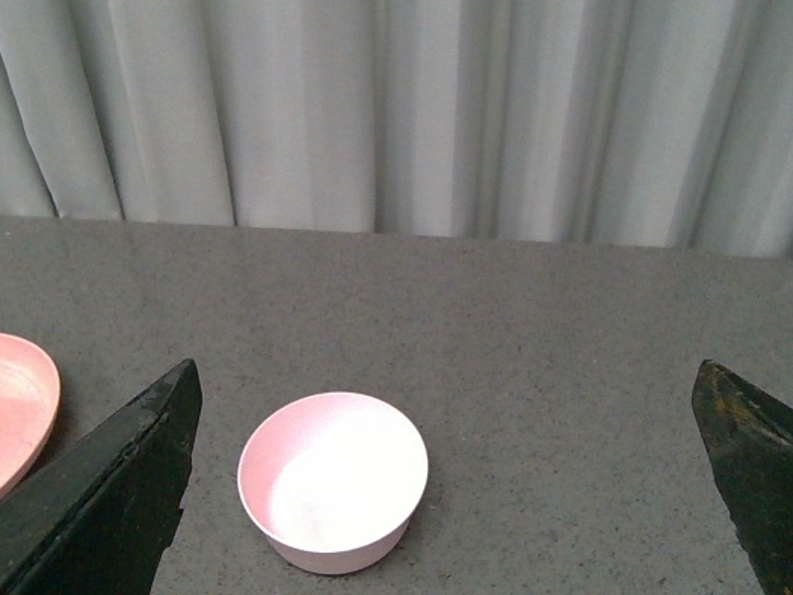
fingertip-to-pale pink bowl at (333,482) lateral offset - left 4.6 centimetres
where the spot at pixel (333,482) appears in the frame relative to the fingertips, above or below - below
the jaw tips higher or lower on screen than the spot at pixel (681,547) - higher
